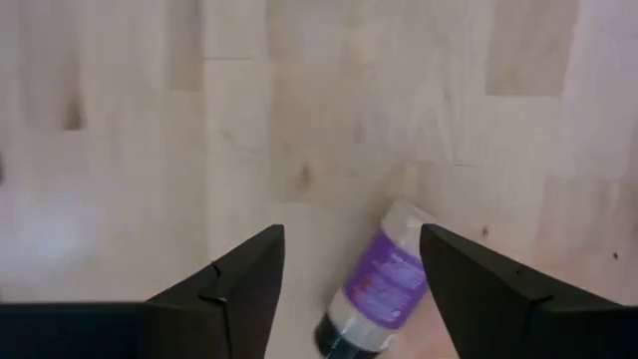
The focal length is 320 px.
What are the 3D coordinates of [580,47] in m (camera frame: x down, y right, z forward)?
(-0.085, 0.163, 0.200)

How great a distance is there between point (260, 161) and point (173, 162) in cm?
6.5

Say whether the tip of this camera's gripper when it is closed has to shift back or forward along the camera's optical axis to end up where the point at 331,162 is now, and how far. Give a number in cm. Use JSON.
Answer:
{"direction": "forward", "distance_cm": 11.7}

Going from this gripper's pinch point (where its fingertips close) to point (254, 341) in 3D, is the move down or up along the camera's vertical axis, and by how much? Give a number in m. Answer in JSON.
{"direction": "down", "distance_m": 0.018}

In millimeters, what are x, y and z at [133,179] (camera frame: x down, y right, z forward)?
(-3, -140, 240)

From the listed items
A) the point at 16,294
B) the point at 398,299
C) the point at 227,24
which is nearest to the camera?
the point at 398,299

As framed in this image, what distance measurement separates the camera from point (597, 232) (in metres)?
0.219

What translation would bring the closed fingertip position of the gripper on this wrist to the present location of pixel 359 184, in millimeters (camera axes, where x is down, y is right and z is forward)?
(-17, 17, 118)

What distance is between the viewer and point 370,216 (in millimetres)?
230

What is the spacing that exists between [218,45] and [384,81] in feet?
0.376

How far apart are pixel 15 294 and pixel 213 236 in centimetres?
18.4

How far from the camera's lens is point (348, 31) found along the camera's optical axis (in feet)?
0.689

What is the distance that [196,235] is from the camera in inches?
9.60

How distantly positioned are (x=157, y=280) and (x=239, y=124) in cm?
14.2

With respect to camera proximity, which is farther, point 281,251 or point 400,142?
point 400,142

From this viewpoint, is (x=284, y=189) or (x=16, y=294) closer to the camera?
(x=284, y=189)

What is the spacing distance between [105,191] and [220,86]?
12.2 centimetres

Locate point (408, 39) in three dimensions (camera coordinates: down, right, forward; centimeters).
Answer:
(-9.3, 5.7, 20.8)

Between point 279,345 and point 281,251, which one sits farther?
point 279,345

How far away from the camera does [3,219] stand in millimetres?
255

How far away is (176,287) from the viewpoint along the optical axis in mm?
64

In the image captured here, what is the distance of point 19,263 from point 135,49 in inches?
7.94

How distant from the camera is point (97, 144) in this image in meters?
0.238

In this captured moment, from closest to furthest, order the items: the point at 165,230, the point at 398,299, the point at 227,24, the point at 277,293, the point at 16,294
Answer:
the point at 277,293, the point at 398,299, the point at 227,24, the point at 165,230, the point at 16,294

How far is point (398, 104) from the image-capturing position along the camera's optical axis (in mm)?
215

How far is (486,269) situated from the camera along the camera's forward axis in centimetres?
7.0

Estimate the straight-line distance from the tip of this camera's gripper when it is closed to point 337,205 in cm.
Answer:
12.2
